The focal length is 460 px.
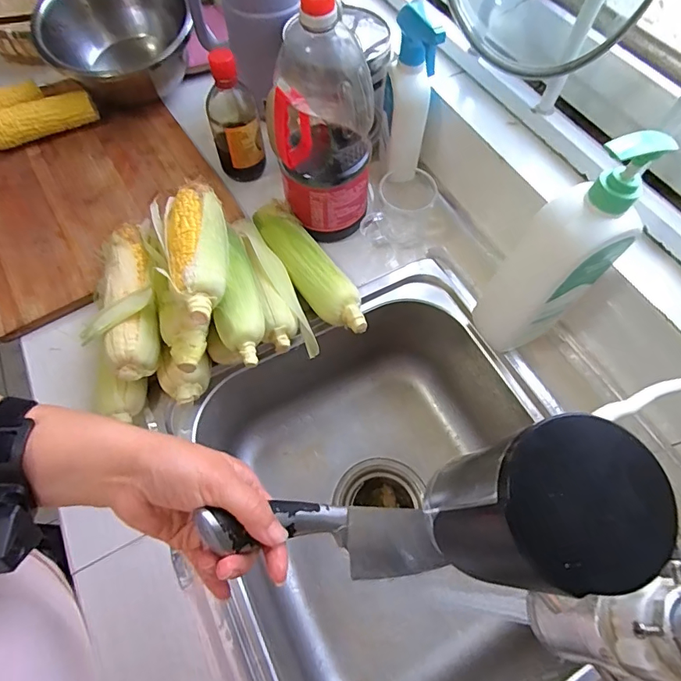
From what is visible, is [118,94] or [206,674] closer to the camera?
[206,674]

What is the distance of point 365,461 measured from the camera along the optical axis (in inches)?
27.25

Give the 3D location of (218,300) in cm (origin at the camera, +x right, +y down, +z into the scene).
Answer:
(-12.3, -4.2, 45.9)

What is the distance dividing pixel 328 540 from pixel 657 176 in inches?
23.90

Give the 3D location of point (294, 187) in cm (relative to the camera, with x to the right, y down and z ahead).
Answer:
(-6.2, -20.4, 59.6)

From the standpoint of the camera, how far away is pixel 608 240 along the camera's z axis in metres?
0.386

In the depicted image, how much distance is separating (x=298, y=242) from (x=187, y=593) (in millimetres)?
388

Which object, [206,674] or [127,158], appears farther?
[127,158]

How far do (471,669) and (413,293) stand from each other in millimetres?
432

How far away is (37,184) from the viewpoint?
0.650m

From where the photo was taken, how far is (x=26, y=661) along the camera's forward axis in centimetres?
31.2

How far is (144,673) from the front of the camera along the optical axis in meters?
0.441

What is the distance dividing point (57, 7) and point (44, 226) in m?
0.372

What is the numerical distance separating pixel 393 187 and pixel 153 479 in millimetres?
517

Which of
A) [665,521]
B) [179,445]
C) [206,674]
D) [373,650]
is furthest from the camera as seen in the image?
[373,650]

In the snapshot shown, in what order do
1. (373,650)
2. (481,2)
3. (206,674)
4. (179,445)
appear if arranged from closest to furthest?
(179,445)
(206,674)
(481,2)
(373,650)

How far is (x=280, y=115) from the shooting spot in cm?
46.2

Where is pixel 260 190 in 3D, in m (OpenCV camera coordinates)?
(-0.123, -0.233, 0.691)

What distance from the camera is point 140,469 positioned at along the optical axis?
30.3 centimetres

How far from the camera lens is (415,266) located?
2.024 feet

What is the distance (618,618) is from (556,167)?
46.6cm

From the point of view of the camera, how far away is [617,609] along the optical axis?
0.710 ft

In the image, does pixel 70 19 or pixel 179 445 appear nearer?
pixel 179 445
